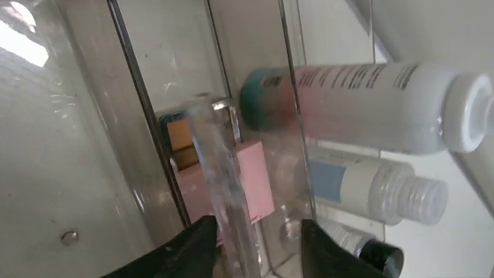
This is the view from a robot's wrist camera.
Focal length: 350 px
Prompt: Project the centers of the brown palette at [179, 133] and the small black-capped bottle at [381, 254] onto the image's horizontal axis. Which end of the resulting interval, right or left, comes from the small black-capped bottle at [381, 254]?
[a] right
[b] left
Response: a

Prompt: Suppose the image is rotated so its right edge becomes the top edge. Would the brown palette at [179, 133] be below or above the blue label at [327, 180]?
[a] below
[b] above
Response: a

